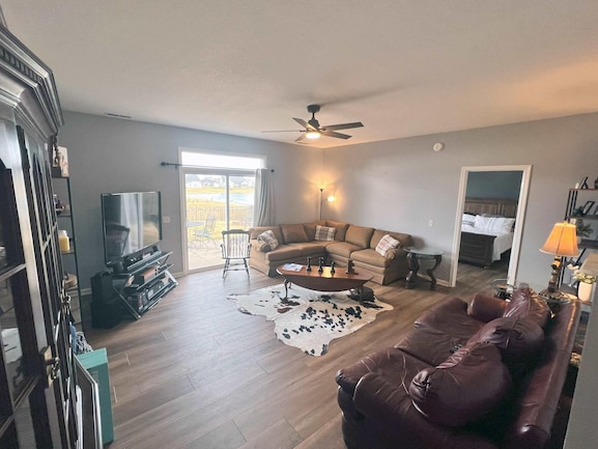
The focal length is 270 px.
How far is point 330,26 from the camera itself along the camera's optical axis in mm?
1672

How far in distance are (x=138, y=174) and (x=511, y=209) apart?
841 centimetres

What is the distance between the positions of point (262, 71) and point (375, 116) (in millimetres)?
1979

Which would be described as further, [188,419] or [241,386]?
[241,386]

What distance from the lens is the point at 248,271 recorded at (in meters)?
5.00

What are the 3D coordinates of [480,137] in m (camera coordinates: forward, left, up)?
(4.36, -2.86, 1.38)

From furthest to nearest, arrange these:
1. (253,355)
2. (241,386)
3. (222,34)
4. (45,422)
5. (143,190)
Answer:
(143,190)
(253,355)
(241,386)
(222,34)
(45,422)

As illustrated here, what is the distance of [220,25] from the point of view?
5.44 ft

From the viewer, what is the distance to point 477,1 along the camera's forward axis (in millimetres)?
1451

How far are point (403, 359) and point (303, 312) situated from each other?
177 cm

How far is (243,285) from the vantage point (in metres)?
4.59

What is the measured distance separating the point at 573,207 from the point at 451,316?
2341 millimetres

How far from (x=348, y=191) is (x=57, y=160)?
533 cm

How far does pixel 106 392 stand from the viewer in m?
1.74

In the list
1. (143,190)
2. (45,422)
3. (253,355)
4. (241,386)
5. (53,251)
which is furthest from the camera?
(143,190)

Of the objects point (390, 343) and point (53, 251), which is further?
point (390, 343)

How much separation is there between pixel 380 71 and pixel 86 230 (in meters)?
4.38

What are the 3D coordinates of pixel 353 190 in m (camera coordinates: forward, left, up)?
(6.31, -1.27, 0.80)

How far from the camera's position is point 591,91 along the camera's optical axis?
8.81ft

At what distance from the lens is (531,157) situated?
391cm

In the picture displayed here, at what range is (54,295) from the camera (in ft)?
3.76

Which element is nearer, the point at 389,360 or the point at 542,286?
the point at 389,360

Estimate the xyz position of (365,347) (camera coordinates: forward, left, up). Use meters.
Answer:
(2.97, -0.72, -1.35)
